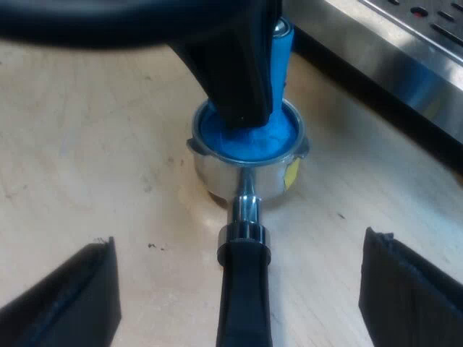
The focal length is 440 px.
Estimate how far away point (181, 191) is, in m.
0.253
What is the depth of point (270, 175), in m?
0.224
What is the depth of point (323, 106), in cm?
30.2
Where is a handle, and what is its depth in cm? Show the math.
Pixel: (243, 258)
Endpoints: (221, 293), (268, 293)
Apparent size = 268 - 221 = 47 px
Actual size ≈ 2.0 cm
Depth = focal length · actual size / apparent size = 440 · 2.0 / 47 = 18.7 cm
